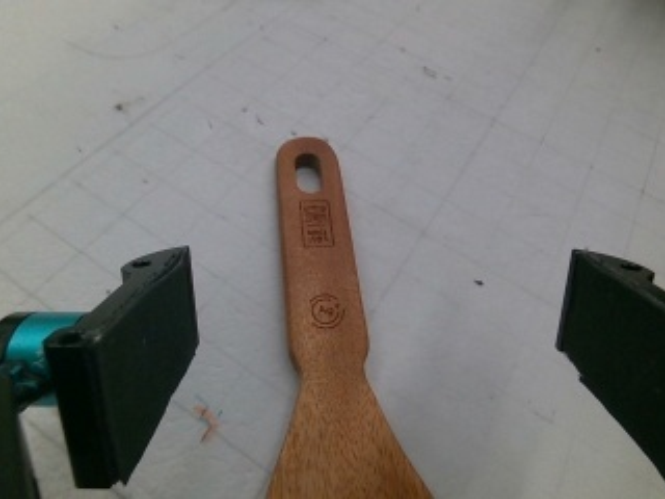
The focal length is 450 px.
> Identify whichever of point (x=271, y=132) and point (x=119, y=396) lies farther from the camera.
Point (x=271, y=132).
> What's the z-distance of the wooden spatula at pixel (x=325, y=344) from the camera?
5 in.
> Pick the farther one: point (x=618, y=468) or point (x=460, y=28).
Point (x=460, y=28).
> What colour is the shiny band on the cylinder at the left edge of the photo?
Teal
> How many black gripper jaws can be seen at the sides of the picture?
Two
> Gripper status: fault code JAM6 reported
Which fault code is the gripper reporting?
The gripper is reporting fault code JAM6.
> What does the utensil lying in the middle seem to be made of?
Wood
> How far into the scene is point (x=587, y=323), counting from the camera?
3 in.
